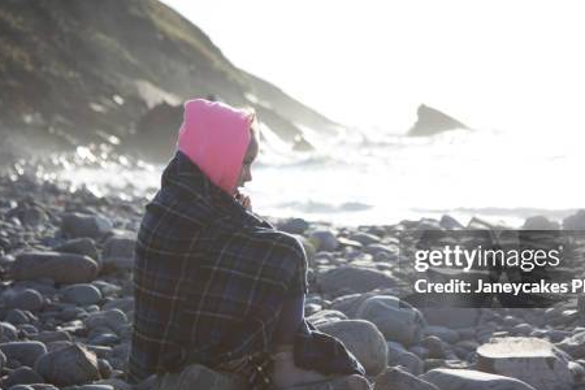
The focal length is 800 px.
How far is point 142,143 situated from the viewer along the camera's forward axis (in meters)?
32.7

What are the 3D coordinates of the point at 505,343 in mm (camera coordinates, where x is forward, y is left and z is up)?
(4386, -1175, -823)

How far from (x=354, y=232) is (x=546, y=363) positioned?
599 cm

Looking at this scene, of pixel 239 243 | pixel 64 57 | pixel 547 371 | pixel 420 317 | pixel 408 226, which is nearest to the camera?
pixel 239 243

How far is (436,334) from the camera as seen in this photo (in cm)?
536

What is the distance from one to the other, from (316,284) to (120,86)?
126 ft

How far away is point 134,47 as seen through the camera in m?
54.6

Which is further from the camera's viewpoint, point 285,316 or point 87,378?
point 87,378

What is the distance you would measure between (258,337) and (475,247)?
4.49 metres

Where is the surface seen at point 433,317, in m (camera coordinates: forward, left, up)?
(5.73, -1.01, -0.88)

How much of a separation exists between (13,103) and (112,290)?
2802 centimetres

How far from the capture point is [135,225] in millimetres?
10752

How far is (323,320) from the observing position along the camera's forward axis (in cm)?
476

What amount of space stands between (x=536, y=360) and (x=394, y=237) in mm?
5684

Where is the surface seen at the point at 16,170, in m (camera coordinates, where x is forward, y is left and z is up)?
(18.94, 6.43, 0.56)

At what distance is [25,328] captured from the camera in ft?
18.1

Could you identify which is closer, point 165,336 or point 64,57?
point 165,336

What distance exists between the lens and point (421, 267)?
7016 millimetres

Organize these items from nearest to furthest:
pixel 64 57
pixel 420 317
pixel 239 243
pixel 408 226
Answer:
pixel 239 243 → pixel 420 317 → pixel 408 226 → pixel 64 57

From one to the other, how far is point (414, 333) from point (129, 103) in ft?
123

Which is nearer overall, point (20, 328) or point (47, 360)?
point (47, 360)

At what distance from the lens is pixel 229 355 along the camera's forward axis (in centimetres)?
335

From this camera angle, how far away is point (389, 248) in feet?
28.4
